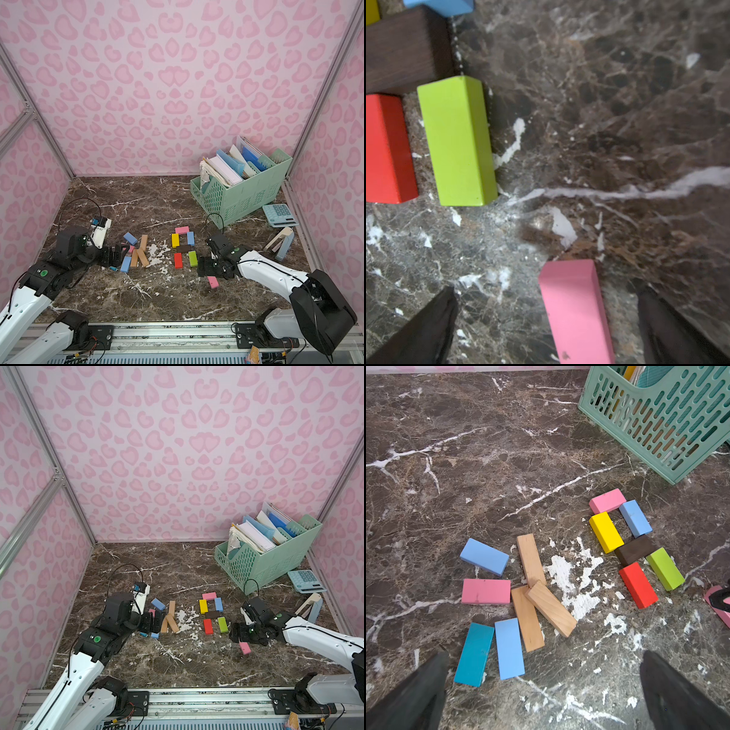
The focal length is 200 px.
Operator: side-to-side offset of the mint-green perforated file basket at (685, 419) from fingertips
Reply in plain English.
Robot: Best guess: 9.2 inches to the right.
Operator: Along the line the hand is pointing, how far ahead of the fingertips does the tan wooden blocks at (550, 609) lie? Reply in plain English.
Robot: 5.4 inches.
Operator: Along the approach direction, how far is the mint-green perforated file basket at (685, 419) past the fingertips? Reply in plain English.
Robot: Looks like 12.8 inches.
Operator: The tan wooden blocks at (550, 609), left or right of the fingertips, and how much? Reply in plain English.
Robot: From here, 0.3 inches to the right.
